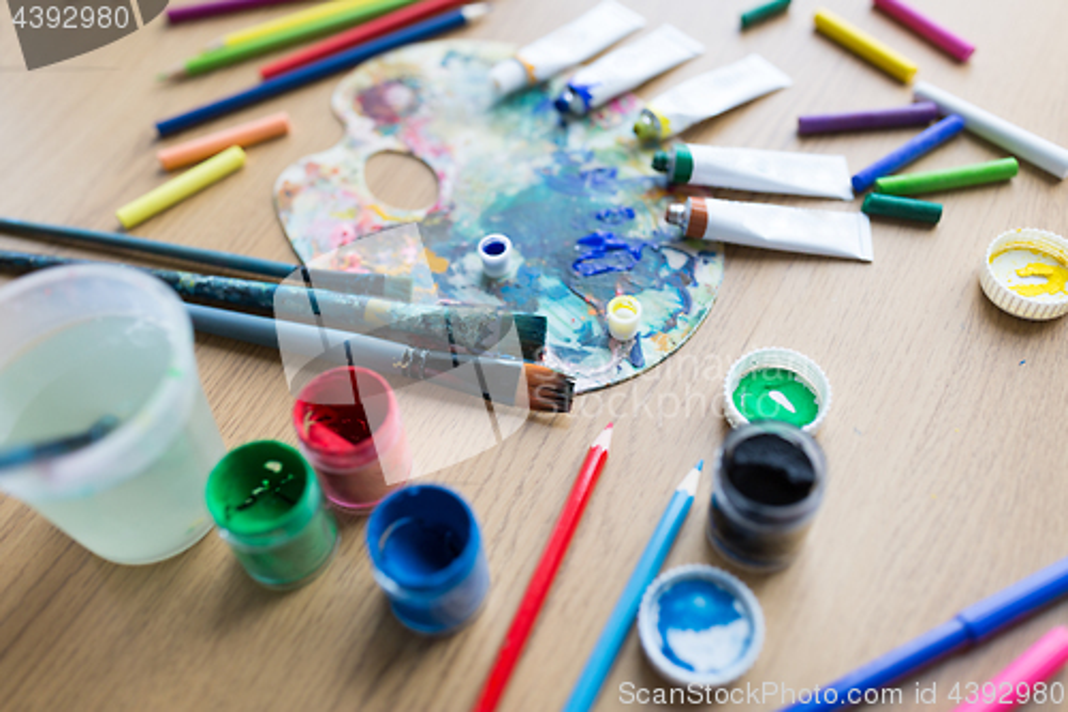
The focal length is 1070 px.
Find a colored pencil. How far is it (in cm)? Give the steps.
Position in the image: (545, 574)
Edge pixels: (483, 710), (609, 424)
Span in the image = √((609 − 483)² + (710 − 424)²) = 313 px
True span ≈ 11.5 cm
Distance from the camera = focal length × true span / span in the image = 1070 × 11.5 / 313 = 39.3 cm
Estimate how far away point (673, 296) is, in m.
0.481
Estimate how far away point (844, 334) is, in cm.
46.3
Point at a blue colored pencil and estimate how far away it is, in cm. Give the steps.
Position in the image: (633, 595)
Edge pixels: (575, 710), (701, 460)
Span in the image = √((701 − 575)² + (710 − 460)²) = 280 px
True span ≈ 10.1 cm
Distance from the camera = focal length × true span / span in the image = 1070 × 10.1 / 280 = 38.6 cm
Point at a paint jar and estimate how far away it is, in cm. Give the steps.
Position in the image: (428, 559)
Edge pixels: (409, 488), (449, 631)
Span in the image = √((449 − 409)² + (631 − 488)²) = 148 px
True span ≈ 5.3 cm
Distance from the camera = focal length × true span / span in the image = 1070 × 5.3 / 148 = 38.3 cm
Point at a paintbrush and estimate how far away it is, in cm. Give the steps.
Position in the image: (400, 360)
Edge pixels: (186, 308), (571, 394)
Span in the image = √((571 − 186)² + (394 − 308)²) = 394 px
True span ≈ 16.6 cm
Distance from the camera = focal length × true span / span in the image = 1070 × 16.6 / 394 = 45.1 cm
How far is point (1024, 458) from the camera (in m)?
0.423
